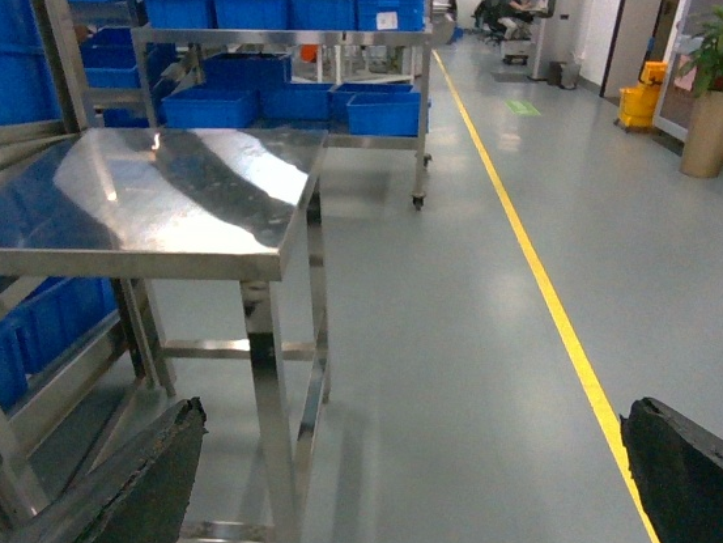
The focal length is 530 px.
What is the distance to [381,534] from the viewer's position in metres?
1.153

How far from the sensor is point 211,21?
2.645m

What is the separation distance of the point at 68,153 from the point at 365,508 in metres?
0.996

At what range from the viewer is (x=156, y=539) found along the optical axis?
0.261 ft

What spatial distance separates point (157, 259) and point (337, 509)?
0.831 meters

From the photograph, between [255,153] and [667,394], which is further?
[667,394]

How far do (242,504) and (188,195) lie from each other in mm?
782

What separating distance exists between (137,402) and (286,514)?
0.775 m

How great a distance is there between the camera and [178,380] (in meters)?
1.633

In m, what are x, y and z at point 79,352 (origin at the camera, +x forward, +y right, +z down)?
(1.291, -0.700, 0.202)

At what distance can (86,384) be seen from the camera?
1290 mm

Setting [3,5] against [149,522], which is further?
[3,5]

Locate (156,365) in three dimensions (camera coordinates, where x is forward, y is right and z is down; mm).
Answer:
(1473, -581, 267)

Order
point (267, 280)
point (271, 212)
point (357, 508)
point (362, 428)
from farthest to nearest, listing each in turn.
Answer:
point (362, 428) > point (357, 508) > point (271, 212) > point (267, 280)

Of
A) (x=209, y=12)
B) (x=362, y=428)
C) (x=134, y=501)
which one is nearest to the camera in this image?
(x=134, y=501)

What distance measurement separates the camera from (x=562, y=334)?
186.1 centimetres

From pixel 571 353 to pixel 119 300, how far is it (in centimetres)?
141.8

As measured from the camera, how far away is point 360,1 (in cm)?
261.6

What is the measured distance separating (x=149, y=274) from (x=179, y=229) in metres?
0.084

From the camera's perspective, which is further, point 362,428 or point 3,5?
point 362,428

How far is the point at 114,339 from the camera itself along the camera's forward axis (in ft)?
4.669

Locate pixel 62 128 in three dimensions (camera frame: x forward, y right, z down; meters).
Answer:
(1.172, -0.660, -0.314)

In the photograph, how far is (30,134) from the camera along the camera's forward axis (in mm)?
1076
